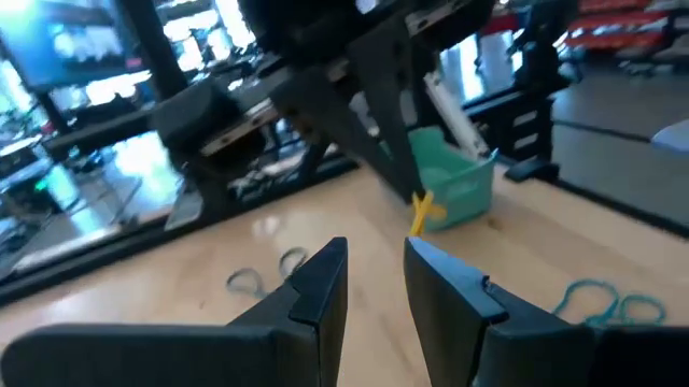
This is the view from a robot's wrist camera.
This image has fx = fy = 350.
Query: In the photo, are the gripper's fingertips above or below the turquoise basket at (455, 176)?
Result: below
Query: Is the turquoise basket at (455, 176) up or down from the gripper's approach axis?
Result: down
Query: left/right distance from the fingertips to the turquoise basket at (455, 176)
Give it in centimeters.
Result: 9.1 right
